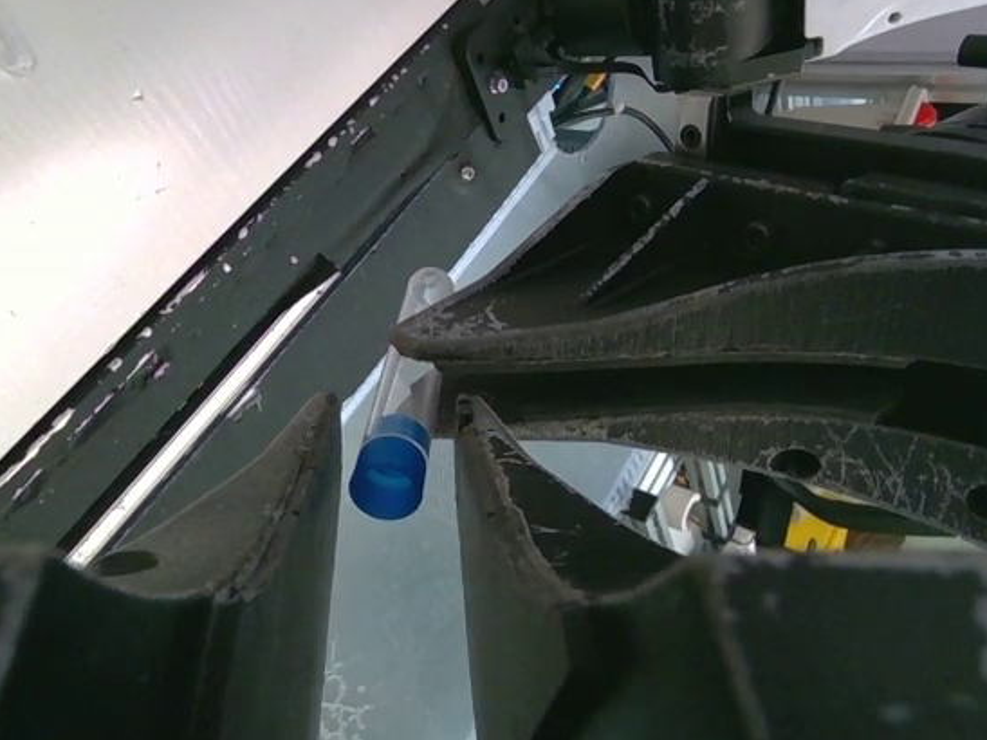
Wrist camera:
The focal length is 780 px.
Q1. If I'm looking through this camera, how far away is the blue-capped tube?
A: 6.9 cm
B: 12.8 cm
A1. B: 12.8 cm

